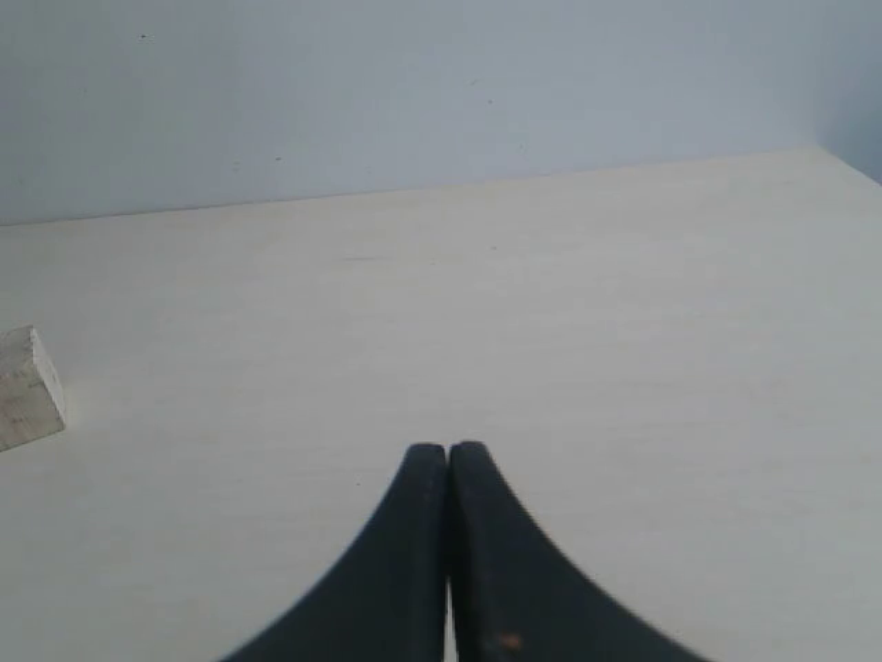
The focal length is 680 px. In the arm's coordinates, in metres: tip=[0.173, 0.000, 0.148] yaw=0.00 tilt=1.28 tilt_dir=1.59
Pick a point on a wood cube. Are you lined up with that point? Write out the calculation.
Wood cube: at (28, 388)
Going straight down, the gripper lands: below the image
Error right in the image ≈ -0.247 m
Error up in the image ≈ 0.214 m
Image right, in the arm's axes = (cos(yaw), sin(yaw)) = (cos(0.00), sin(0.00)) = (1.000, 0.000)
Image up, in the arm's axes = (-sin(yaw), cos(yaw)) = (0.000, 1.000)
Move = error right · image right + error up · image up = -0.247 · (1.000, 0.000) + 0.214 · (0.000, 1.000) = (-0.247, 0.214) m
New position = tip + move = (0.173, 0.000) + (-0.247, 0.214) = (-0.074, 0.214) m
Length of the move = √((-0.247)² + 0.214²) = 0.327 m
Lined up (within 0.02 m)? 0.327 ≥ 0.02, so no
